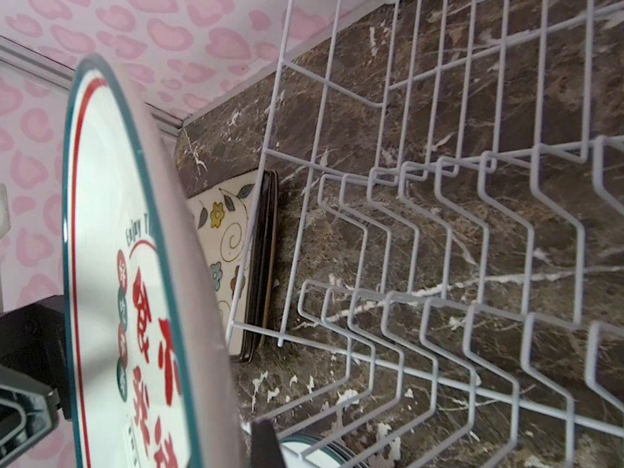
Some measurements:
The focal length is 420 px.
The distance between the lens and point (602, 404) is 10.8 in.
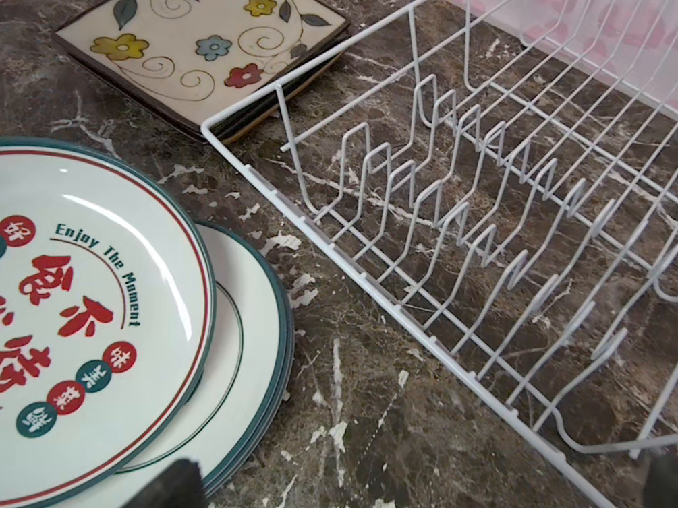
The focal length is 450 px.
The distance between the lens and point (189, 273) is 12.9 in.
